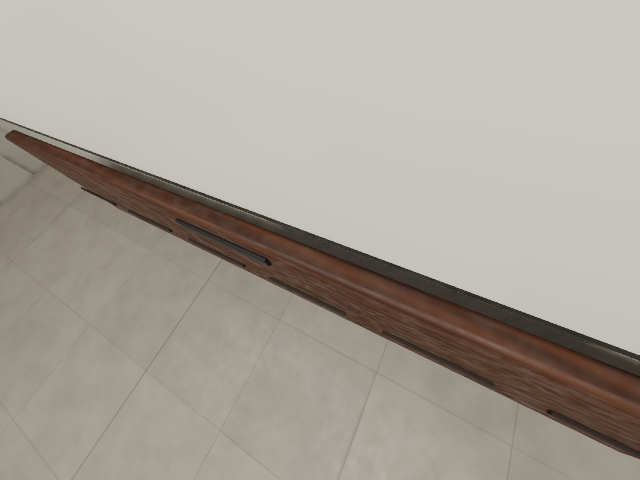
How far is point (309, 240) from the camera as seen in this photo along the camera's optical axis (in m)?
0.97

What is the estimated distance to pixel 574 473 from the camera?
944 millimetres

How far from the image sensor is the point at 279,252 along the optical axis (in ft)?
1.94

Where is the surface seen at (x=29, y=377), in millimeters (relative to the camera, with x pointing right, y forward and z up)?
(-1858, 1518, -879)

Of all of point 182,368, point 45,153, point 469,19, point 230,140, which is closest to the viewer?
point 469,19

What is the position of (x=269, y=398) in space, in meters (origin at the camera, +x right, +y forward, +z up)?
(-0.264, 1.240, -0.828)

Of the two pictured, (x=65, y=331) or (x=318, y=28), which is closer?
(x=318, y=28)

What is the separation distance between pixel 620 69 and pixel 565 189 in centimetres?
5.6

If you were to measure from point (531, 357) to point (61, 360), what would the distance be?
239.6cm

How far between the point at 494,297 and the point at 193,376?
1598 millimetres

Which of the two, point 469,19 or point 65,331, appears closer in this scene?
point 469,19

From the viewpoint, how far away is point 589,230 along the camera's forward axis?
0.13 meters

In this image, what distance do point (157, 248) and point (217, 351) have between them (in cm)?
97.1

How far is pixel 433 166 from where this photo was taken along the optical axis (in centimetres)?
14.2

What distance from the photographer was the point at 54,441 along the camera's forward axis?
52.02 inches

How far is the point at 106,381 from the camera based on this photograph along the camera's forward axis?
142.4 centimetres

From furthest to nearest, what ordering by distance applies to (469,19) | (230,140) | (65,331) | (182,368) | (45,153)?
1. (65,331)
2. (182,368)
3. (45,153)
4. (230,140)
5. (469,19)

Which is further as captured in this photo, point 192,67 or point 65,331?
point 65,331

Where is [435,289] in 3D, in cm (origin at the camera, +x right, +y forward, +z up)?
(39.3, 80.8, -16.8)

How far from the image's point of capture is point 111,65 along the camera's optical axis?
8.08 inches

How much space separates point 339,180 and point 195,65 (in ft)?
0.41

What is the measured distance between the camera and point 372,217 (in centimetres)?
22.2

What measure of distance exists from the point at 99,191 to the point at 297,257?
1310 mm
